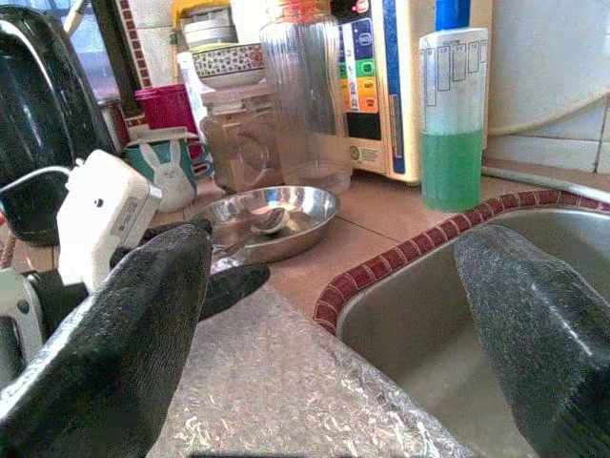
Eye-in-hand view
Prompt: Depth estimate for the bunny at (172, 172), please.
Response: Estimated at 501 millimetres.

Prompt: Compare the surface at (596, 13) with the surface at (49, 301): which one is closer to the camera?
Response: The surface at (49, 301) is nearer the lens.

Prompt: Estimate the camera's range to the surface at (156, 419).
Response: 68 millimetres from the camera.

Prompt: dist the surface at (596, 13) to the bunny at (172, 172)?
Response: Estimated: 506 millimetres.

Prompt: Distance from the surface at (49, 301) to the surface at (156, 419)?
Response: They're about 172 millimetres apart.

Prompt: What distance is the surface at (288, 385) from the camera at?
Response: Depth: 192 millimetres.

